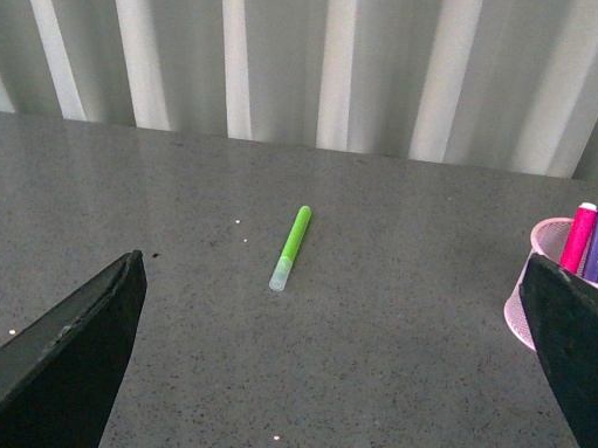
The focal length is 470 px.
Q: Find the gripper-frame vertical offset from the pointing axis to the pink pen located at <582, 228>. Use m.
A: Down 0.157 m
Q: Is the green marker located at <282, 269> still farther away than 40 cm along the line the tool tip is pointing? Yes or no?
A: No
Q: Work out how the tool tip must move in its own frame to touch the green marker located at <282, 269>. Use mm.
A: Left 13 mm / down 258 mm / forward 292 mm
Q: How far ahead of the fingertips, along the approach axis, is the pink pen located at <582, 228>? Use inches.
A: 8.9 in
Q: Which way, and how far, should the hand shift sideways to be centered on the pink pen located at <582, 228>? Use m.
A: Right 0.232 m
